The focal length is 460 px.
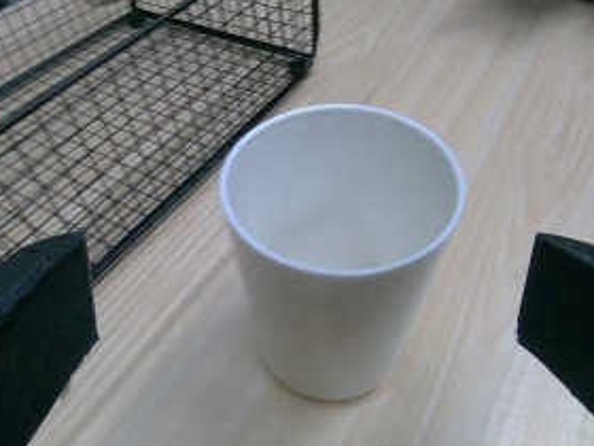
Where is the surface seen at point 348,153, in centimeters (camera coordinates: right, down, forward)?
(1.9, -2.6, 17.6)

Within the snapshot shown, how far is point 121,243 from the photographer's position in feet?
0.798

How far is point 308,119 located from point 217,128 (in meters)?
0.165

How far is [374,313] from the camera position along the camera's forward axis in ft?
0.444

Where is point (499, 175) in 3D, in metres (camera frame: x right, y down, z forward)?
(0.120, -0.029, 0.283)

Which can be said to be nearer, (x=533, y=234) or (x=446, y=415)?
(x=446, y=415)

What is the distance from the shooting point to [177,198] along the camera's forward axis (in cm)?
26.8

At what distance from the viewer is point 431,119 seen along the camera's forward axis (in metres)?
0.319

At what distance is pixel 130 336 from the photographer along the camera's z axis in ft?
0.709

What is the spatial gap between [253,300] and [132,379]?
0.085 metres

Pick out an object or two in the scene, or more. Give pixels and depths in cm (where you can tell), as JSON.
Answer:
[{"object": "cup", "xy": [344, 251], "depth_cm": 21.6}, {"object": "basket", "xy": [28, 145]}]

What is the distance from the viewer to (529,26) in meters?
0.398

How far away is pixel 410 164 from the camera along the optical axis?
16.5 cm

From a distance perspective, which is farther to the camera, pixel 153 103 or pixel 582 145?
pixel 153 103

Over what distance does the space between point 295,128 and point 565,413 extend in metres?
0.157

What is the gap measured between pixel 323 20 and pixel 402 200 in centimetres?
29.9

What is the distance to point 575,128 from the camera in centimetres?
30.9

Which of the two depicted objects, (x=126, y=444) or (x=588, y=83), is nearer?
(x=126, y=444)
